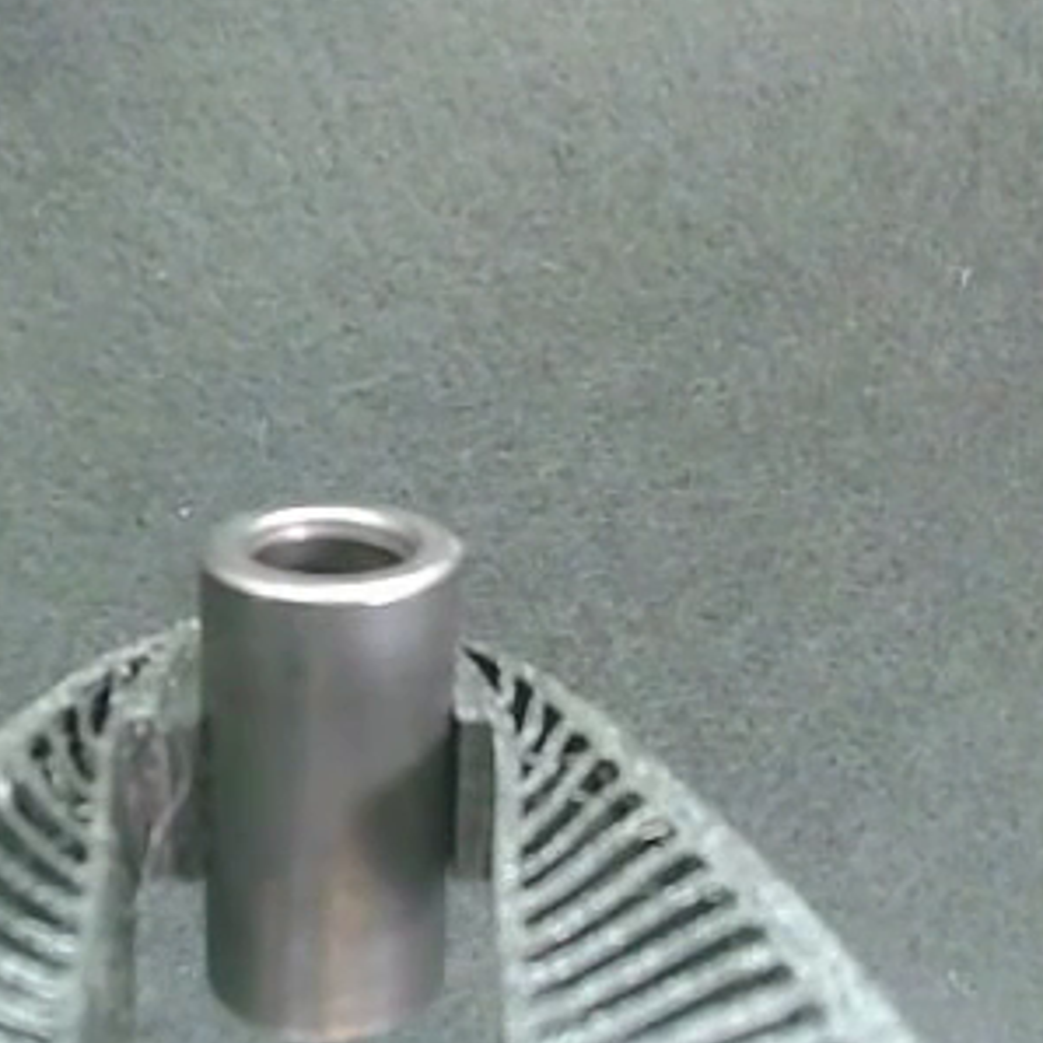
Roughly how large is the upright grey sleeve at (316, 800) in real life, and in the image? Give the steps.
Real size ≈ 4.0 cm
Edges: (310, 1041), (324, 506)
Size in the image = √((324 − 310)² + (1041 − 506)²) = 535 px
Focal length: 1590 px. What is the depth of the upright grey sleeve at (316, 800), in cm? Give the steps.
Distance from the camera = focal length × real size / size in the image = 1590 × 4.0 / 535 = 11.9 cm
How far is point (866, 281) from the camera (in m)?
0.229
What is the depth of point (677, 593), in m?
0.199
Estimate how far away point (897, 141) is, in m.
0.243
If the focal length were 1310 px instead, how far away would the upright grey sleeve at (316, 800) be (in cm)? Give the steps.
Distance from the camera = focal length × real size / size in the image = 1310 × 4.0 / 535 = 9.8 cm
